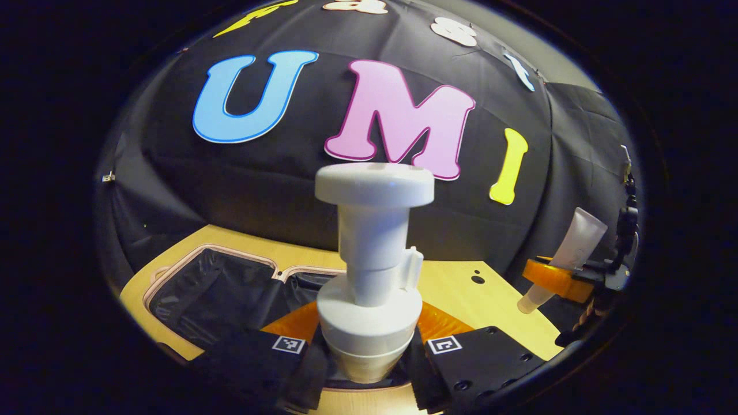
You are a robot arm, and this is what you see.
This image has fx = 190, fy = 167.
camera depth of the wooden table @ 461,294: 0.469 m
distance from camera to the spot at pixel 330,144: 0.384 m
direct distance the wooden table @ 461,294–the spot at pixel 469,305: 0.059 m
the spot at pixel 487,162 z-depth: 0.481 m
camera depth of the spot at pixel 231,153: 0.347 m
lens-to-spot at pixel 310,242 distance: 0.554 m
the spot at pixel 373,321 depth (from camera): 0.065 m
estimated depth of the spot at pixel 239,159: 0.362 m
